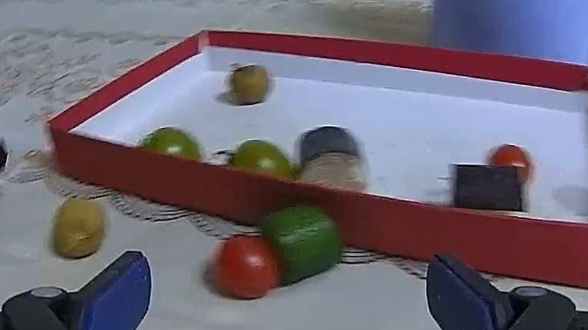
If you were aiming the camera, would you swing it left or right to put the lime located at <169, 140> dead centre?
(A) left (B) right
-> (A)
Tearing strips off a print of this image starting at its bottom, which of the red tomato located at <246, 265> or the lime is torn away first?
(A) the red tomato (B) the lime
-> (A)
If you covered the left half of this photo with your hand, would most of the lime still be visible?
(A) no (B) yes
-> (A)
